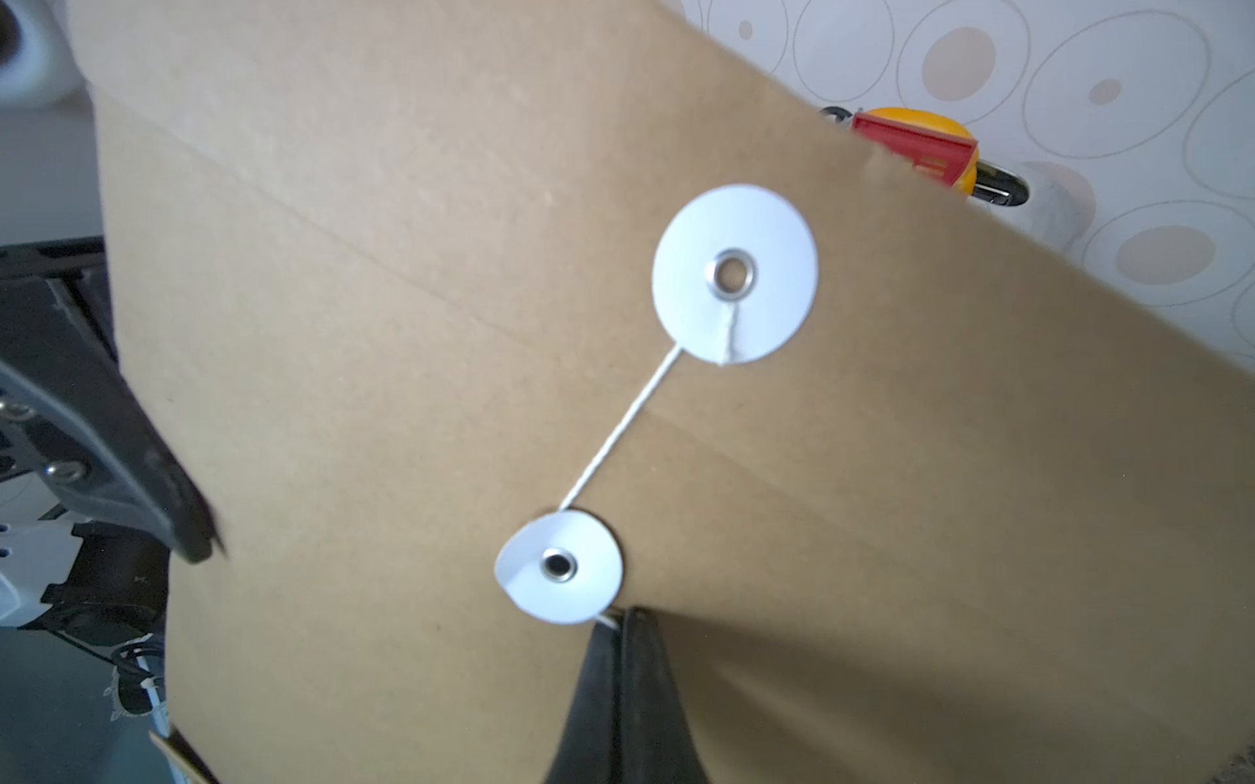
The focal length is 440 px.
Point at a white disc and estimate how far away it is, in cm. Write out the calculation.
Position in the image: (742, 221)
Edge pixels: (653, 273), (818, 273)
Size in the image = 818 − 653 = 165 px
Physical size ≈ 2.4 cm
Depth = focal length × physical size / size in the image = 440 × 2.4 / 165 = 6.4 cm
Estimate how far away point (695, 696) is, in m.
0.089
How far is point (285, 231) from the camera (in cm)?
7.9
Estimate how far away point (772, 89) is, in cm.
6.0
